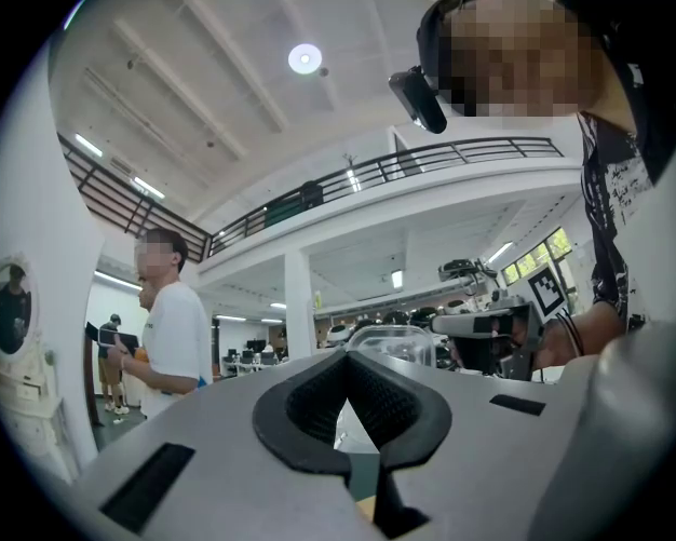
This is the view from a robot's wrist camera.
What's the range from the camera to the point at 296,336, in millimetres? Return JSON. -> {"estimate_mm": 1499}
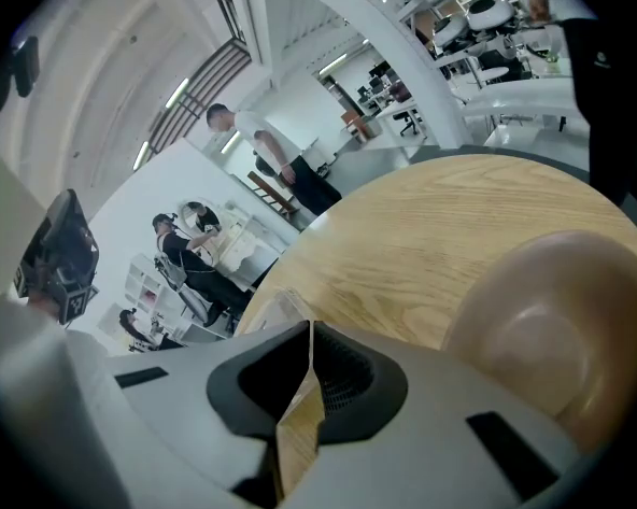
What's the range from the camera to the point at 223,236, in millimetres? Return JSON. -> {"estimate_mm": 1742}
